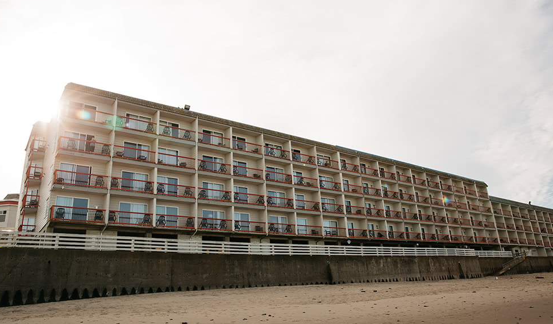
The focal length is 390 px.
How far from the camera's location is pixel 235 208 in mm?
33836

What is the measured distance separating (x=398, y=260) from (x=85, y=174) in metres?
26.0

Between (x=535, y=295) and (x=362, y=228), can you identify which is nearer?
(x=535, y=295)

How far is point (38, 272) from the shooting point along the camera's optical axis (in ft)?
59.4

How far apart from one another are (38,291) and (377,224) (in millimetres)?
34985

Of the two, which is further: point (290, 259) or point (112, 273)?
point (290, 259)

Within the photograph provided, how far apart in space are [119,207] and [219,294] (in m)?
12.1

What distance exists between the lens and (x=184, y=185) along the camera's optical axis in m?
30.9

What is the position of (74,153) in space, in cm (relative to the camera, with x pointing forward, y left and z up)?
(2642, 1376, 56)

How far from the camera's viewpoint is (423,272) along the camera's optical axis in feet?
117

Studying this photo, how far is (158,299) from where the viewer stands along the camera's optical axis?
57.7 feet

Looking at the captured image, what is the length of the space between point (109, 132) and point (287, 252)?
1642 cm

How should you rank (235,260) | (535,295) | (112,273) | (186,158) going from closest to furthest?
(535,295) < (112,273) < (235,260) < (186,158)

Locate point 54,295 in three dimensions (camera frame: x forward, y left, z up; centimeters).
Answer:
(1810, 1032, -623)

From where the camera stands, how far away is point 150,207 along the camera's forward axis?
95.6 ft

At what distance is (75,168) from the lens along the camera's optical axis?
2745cm

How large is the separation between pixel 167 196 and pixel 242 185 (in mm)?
7884

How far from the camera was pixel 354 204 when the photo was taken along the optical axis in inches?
1712

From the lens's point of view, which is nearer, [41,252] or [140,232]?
[41,252]

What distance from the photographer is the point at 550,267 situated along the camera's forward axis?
173ft

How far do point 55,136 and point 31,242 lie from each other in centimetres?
1244

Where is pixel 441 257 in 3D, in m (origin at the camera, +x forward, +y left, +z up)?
(38.23, -16.15, -9.39)

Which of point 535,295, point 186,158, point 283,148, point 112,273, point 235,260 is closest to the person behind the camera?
point 535,295
